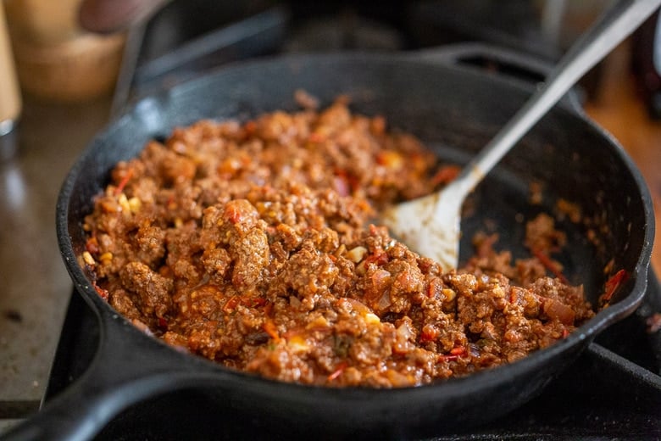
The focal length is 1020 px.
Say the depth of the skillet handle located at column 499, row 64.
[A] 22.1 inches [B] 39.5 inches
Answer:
[A] 22.1 inches
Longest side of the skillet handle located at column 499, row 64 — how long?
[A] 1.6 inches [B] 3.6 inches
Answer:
[B] 3.6 inches
